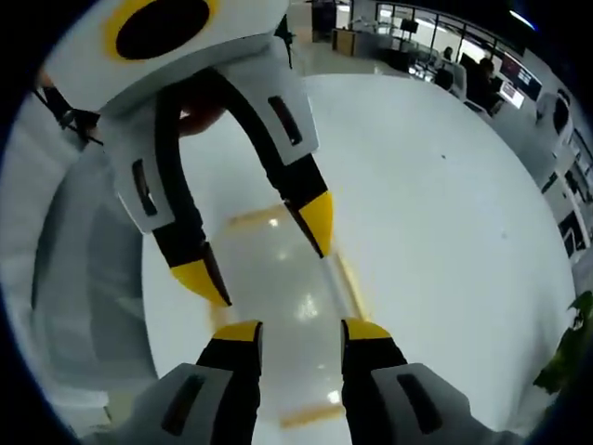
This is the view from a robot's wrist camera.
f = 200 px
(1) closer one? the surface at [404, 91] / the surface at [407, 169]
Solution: the surface at [407, 169]
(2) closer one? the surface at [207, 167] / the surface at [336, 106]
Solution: the surface at [207, 167]
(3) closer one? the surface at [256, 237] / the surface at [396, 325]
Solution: the surface at [396, 325]
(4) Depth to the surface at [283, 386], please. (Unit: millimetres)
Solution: about 152 millimetres
